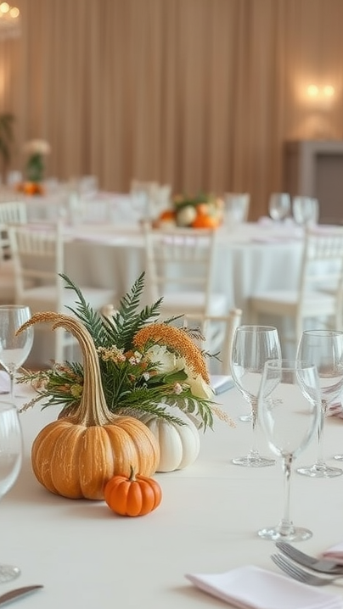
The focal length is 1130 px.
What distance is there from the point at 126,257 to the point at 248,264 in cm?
70

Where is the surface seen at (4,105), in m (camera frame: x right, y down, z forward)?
(-2.04, -2.44, 13.85)

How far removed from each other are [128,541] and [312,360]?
57 centimetres

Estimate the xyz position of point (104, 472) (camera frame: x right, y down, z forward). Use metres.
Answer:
(-0.11, 0.28, 1.88)

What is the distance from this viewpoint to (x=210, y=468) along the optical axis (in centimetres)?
213

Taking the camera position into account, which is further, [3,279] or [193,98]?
[193,98]

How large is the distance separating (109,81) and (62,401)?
1224cm

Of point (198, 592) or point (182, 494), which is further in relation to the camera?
point (182, 494)

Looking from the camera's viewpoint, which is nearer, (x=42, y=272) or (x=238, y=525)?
(x=238, y=525)

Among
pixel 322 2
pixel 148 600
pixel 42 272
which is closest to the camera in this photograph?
pixel 148 600

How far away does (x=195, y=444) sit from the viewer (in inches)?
82.4

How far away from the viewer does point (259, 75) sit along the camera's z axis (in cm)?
1399

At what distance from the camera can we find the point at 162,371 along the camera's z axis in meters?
2.05

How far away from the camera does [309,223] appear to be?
23.2 ft

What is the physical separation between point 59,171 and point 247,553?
41.4ft

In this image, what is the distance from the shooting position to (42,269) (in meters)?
6.84

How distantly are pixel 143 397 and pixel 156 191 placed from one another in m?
8.67

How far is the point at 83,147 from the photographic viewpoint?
14100 mm

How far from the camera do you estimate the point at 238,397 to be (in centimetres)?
276

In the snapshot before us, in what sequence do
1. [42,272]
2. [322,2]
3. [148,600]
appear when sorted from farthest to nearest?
1. [322,2]
2. [42,272]
3. [148,600]

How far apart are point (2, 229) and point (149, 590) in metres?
5.98

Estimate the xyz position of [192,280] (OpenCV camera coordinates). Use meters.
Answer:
(0.11, -0.13, 6.08)

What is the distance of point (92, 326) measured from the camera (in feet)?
7.06
